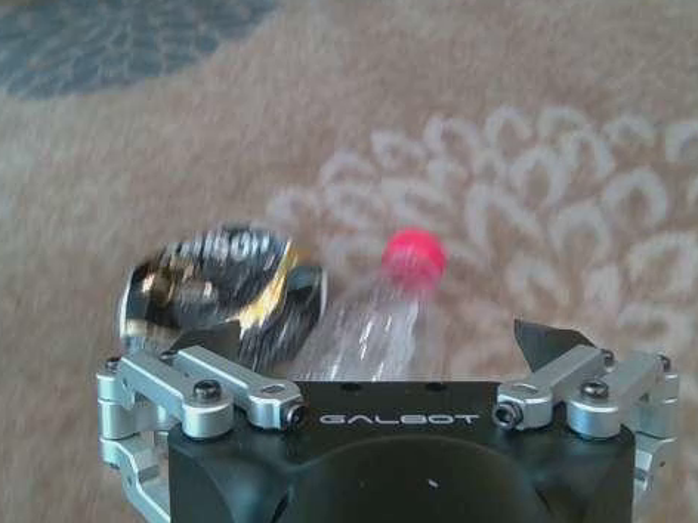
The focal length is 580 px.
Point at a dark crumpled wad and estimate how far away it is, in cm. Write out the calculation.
Position in the image: (213, 281)
Opposite edges: (129, 277), (323, 309)
Size in pixels = √((323 - 129)² + (309 - 277)²) = 197 px
True size ≈ 10.0 cm
Distance from the camera = focal length · true size / size in pixels = 580 · 10.0 / 197 = 29.4 cm
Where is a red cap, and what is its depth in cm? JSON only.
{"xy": [414, 256], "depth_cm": 29.3}
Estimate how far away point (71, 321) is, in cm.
34.0
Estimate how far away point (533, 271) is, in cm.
32.8
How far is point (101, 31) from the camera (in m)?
0.666
